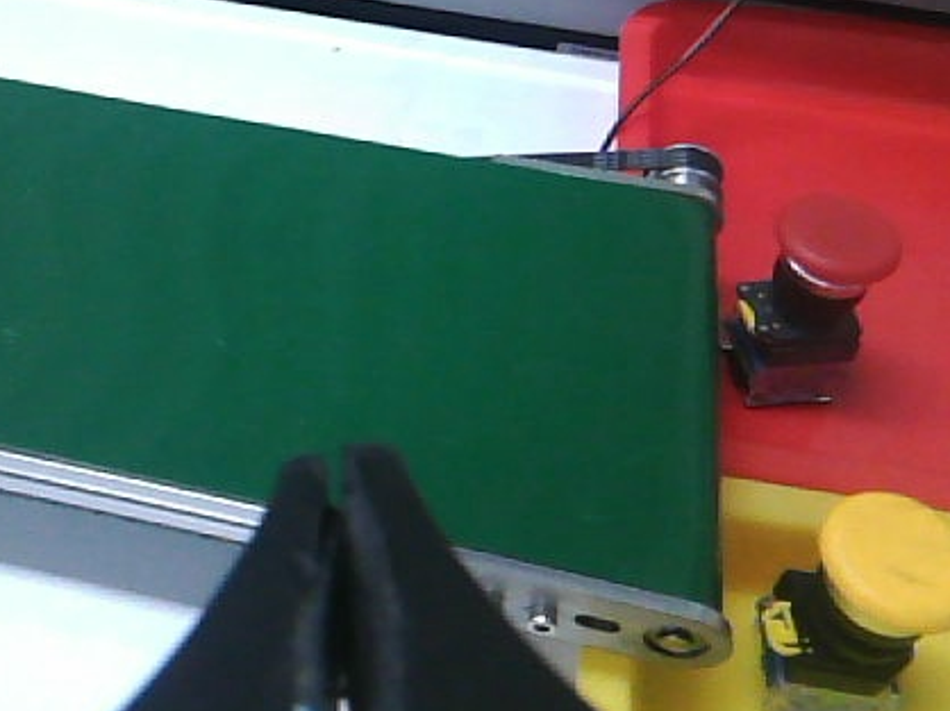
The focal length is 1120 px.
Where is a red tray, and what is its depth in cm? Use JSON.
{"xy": [935, 123], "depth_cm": 51.1}
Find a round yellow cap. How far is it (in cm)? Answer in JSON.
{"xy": [898, 569], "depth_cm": 28.1}
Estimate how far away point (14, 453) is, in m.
0.306
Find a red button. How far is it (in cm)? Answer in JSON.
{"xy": [844, 244], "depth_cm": 35.8}
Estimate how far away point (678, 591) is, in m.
0.282
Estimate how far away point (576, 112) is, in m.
0.516
